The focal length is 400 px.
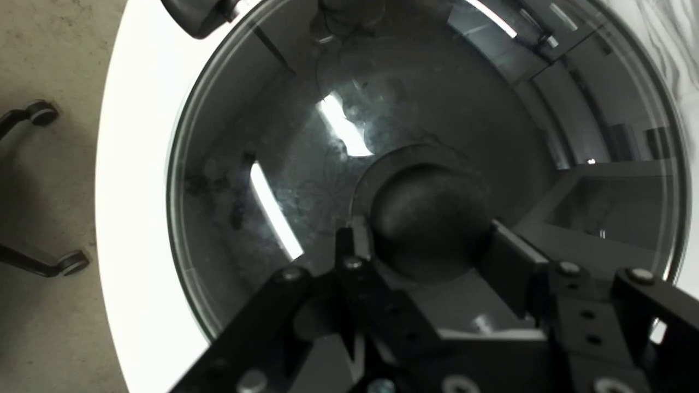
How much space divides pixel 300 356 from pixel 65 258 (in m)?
1.203

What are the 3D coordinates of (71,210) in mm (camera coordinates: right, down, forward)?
(-763, 35, 1098)

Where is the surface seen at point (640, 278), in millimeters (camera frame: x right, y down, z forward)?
(84, 23, 116)

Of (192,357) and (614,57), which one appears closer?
(614,57)

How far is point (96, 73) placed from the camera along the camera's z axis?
3.491 feet

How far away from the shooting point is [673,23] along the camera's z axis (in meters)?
0.269

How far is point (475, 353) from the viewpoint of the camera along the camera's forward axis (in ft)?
0.295

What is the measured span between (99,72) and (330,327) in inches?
47.64

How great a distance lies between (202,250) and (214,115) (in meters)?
0.072

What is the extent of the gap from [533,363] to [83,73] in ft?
4.216

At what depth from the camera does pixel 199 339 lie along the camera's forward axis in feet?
1.098

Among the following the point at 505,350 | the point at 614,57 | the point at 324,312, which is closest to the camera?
the point at 505,350

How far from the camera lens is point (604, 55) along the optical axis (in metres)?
0.196

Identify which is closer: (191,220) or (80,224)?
(191,220)

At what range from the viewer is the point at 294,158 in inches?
8.64

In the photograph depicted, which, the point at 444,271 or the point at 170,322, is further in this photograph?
the point at 170,322

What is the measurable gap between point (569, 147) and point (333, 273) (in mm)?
158

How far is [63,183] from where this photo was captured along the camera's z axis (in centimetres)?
109.3

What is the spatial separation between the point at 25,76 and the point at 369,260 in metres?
1.333

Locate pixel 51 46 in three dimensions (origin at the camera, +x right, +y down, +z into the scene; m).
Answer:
(-0.793, -0.404, 1.066)

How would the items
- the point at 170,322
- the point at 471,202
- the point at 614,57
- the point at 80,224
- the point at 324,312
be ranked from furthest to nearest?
the point at 80,224 → the point at 170,322 → the point at 614,57 → the point at 471,202 → the point at 324,312

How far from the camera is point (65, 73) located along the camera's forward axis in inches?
42.07

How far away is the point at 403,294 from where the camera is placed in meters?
0.103
